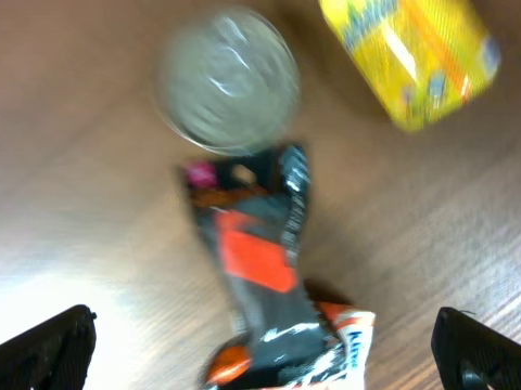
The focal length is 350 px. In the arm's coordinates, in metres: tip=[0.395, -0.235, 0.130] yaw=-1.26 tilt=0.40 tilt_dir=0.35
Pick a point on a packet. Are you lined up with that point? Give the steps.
Packet: pixel (420, 44)
Going straight down, the gripper lands at: (267, 244)
Error right in the picture ≈ 0.076 m
Error up in the picture ≈ 0.107 m
Picture right, in the arm's axes = (cos(yaw), sin(yaw)) = (cos(-1.26), sin(-1.26)) = (0.306, -0.952)
Picture up, in the arm's axes = (-sin(yaw), cos(yaw)) = (0.952, 0.306)
Move = error right · picture right + error up · picture up = 0.076 · (0.306, -0.952) + 0.107 · (0.952, 0.306) = (0.125, -0.040) m
New position = tip + move = (0.395, -0.235) + (0.125, -0.040) = (0.520, -0.275) m
Length of the move = √(0.125² + (-0.040)²) = 0.131 m
Lined up (within 0.02 m)? 0.131 ≥ 0.02, so no
